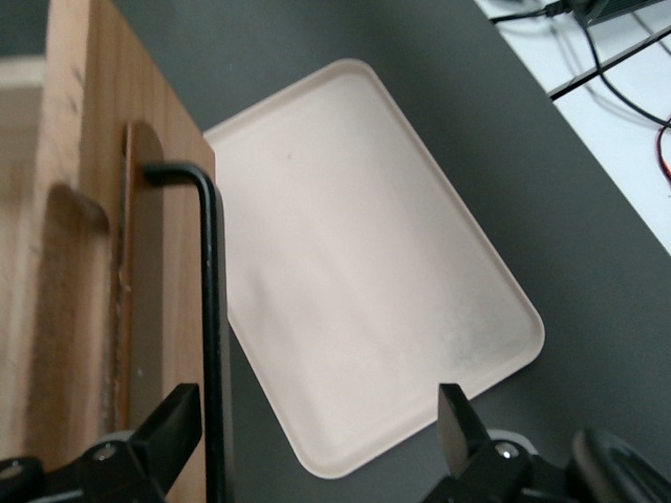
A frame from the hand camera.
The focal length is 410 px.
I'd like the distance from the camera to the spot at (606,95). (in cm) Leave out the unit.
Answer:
51.9
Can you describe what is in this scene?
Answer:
A pale, empty rectangular tray with rounded corners lies on a dark grey surface. On the left is a wooden piece of furniture with a black bar handle, overlapping part of the tray from this view. Some cables run across a white surface in the top right corner, and the black gripper's fingers show along the bottom edge.
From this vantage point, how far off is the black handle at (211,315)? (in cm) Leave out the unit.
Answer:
15.1
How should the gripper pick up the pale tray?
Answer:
Grip it by its raised rim on the side away from the wooden furniture and keep it level as it lifts.
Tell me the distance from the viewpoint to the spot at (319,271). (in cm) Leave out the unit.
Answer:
42.8
